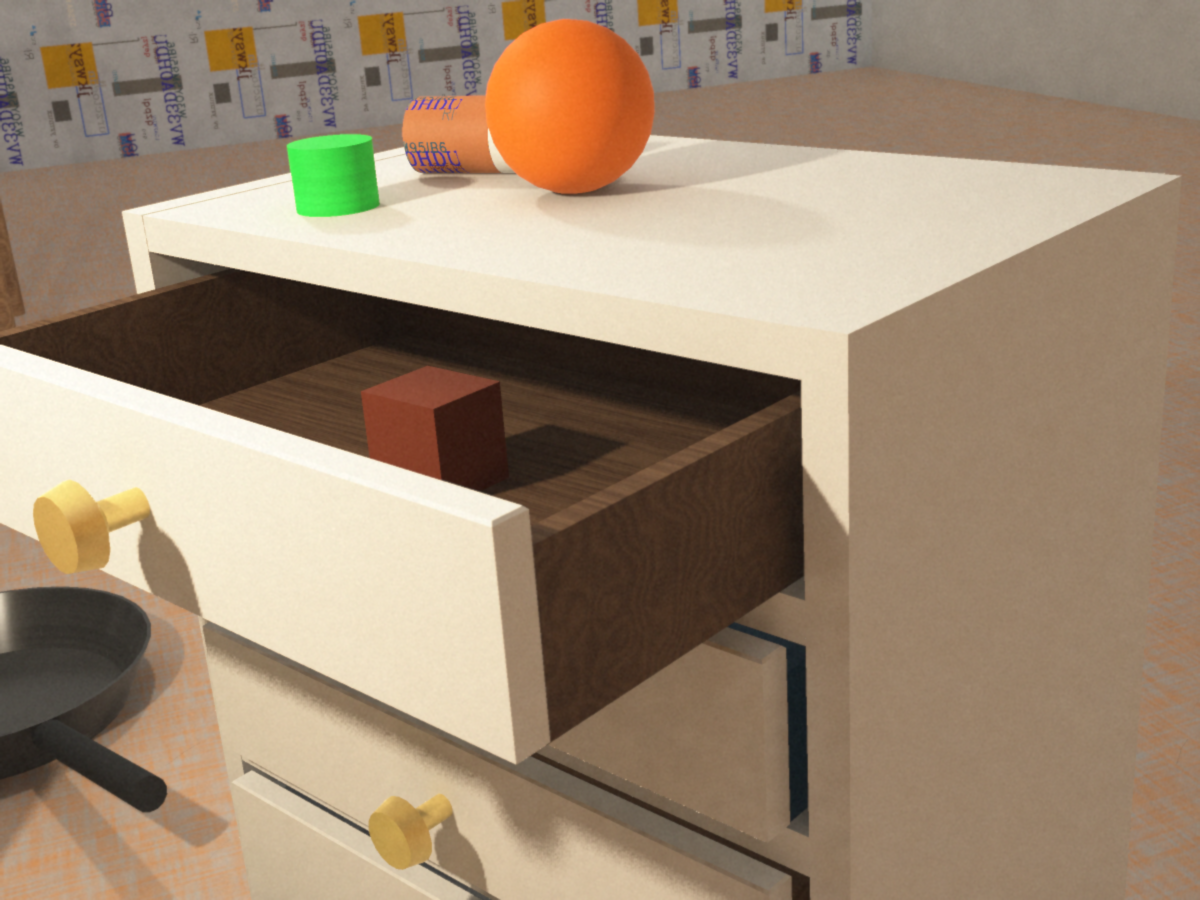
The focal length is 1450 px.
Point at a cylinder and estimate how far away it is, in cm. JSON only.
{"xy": [333, 175], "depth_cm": 56.6}
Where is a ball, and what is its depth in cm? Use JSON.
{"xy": [570, 106], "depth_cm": 54.1}
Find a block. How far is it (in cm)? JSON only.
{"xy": [439, 426], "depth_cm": 48.7}
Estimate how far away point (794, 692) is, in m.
0.447
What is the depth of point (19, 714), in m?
1.069
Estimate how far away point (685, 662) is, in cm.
44.8
